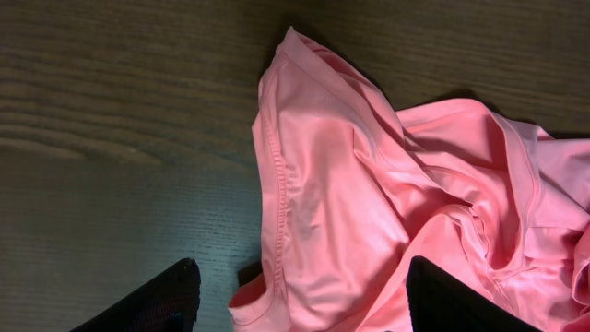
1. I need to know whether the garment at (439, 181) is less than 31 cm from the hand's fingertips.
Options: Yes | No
Yes
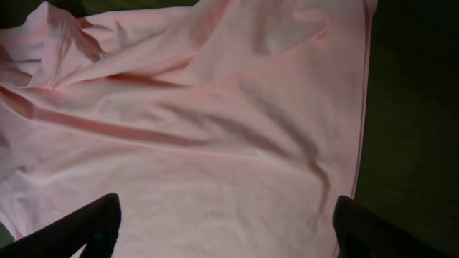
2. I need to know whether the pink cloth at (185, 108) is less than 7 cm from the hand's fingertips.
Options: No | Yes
No
